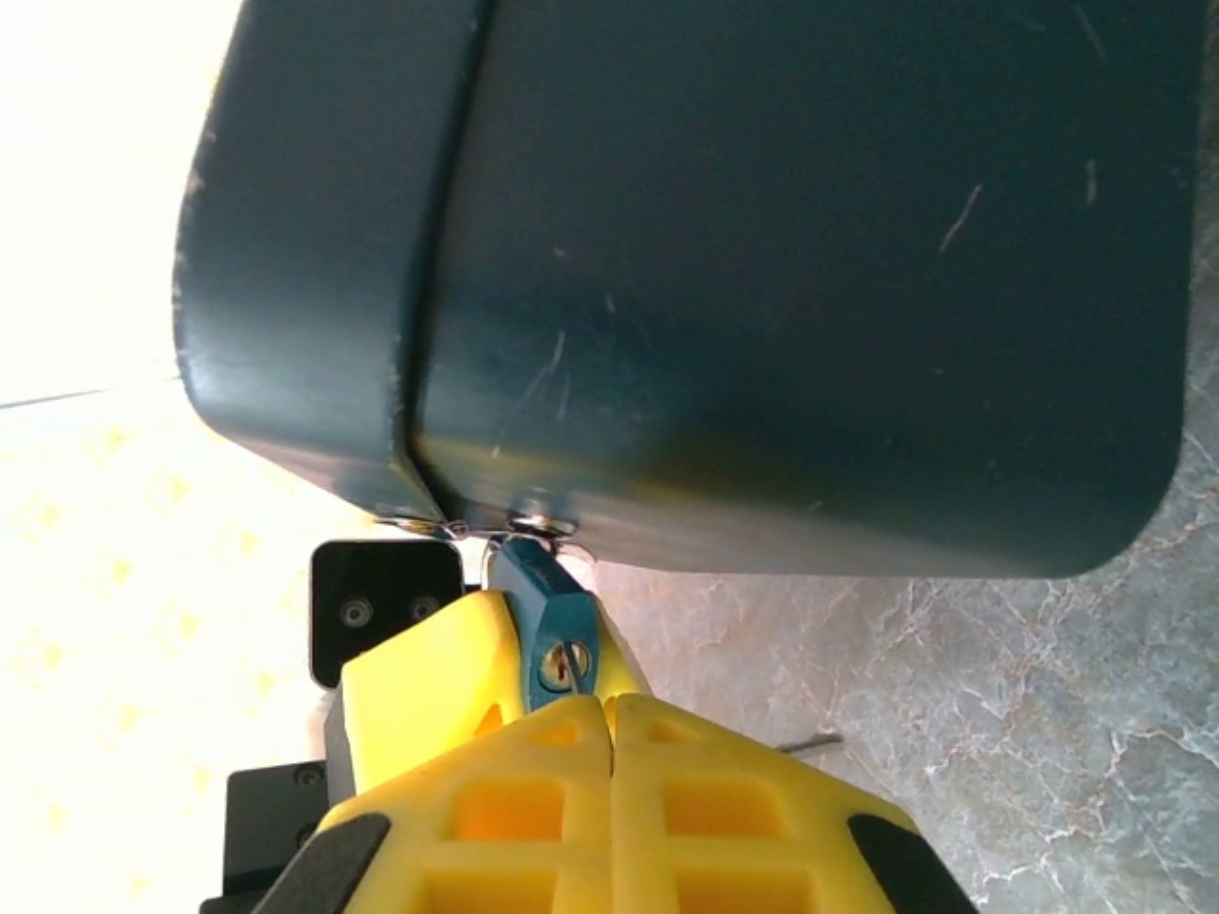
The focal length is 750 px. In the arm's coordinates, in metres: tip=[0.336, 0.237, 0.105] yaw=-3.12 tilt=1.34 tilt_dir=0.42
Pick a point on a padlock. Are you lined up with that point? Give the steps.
Padlock: at (549, 629)
Where the gripper would land if lowered straight down: (1206, 576)
Offset right in the image ≈ -0.021 m
Offset up in the image ≈ -0.009 m
Image right, in the arm's axes = (cos(yaw), sin(yaw)) = (cos(-3.12), sin(-3.12)) = (-1.000, -0.022)
Image up, in the arm's axes = (-sin(yaw), cos(yaw)) = (0.022, -1.000)
Move = offset right × image right + offset up × image up = -0.021 × (-1.000, -0.022) + (-0.009) × (0.022, -1.000) = (0.021, 0.009) m
Target = tip + move = (0.336, 0.237) + (0.021, 0.009) = (0.357, 0.246) m
Distance to move = √(0.021² + 0.009²) = 0.023 m
Lined up (within 0.02 m)? 0.023 ≥ 0.02, so no
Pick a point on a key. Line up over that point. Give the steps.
Key: at (574, 663)
Where the gripper would land if lowered straight down: (1206, 576)
Offset right in the image ≈ -0.017 m
Offset up in the image ≈ -0.013 m
Image right, in the arm's axes = (cos(yaw), sin(yaw)) = (cos(-3.12), sin(-3.12)) = (-1.000, -0.022)
Image up, in the arm's axes = (-sin(yaw), cos(yaw)) = (0.022, -1.000)
Move = offset right × image right + offset up × image up = -0.017 × (-1.000, -0.022) + (-0.013) × (0.022, -1.000) = (0.017, 0.013) m
Target = tip + move = (0.336, 0.237) + (0.017, 0.013) = (0.353, 0.250) m
Distance to move = √(0.017² + 0.013²) = 0.021 m
Already lined up (within 0.02 m)? 0.021 ≥ 0.02, so no
